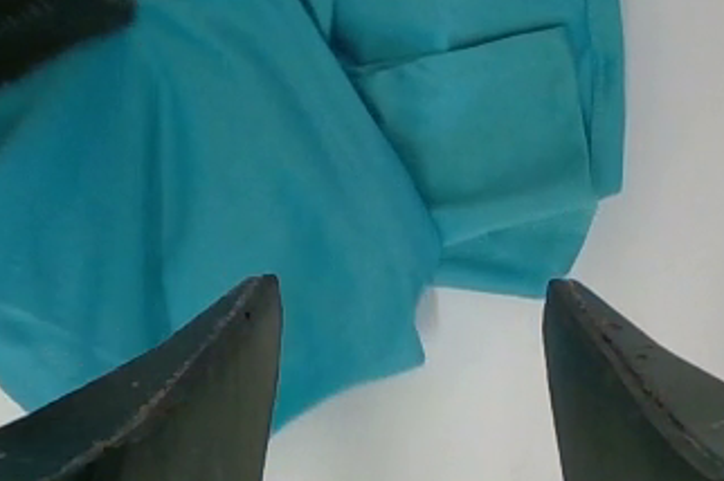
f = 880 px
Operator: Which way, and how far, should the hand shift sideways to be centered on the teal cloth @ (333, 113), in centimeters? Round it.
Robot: left by 3 centimeters
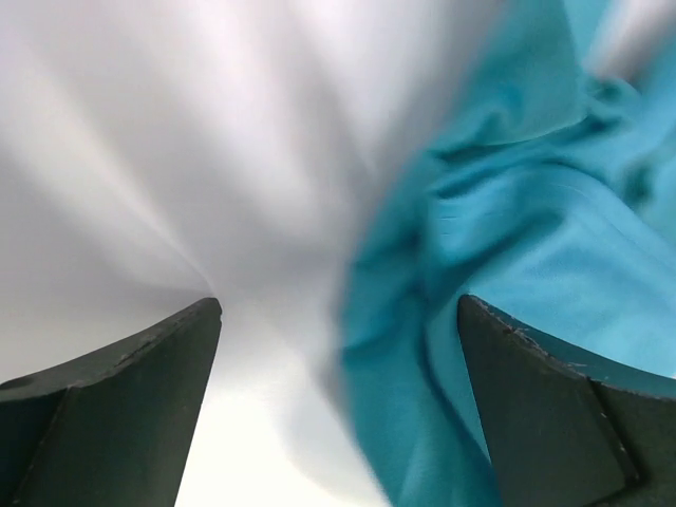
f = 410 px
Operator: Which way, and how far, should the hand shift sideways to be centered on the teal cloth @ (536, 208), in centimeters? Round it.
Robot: right by 8 centimeters
